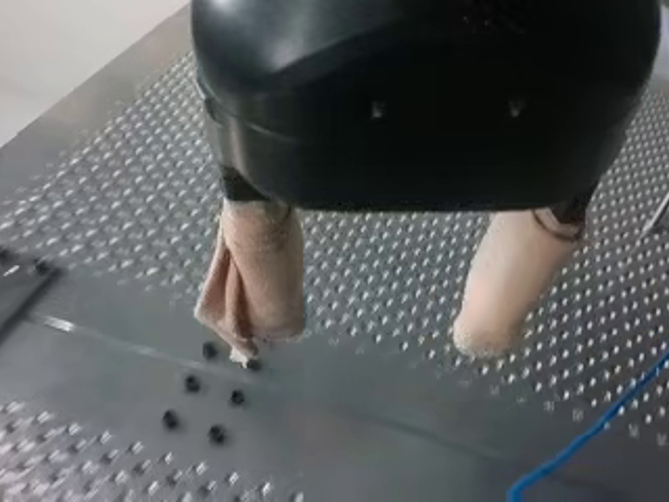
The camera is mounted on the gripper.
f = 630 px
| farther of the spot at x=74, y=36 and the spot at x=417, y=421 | the spot at x=74, y=36 |
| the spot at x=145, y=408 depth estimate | 40.0cm |
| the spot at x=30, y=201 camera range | 52.7cm |
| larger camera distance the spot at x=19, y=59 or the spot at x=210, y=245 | the spot at x=19, y=59 |
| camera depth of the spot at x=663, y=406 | 45.8cm |
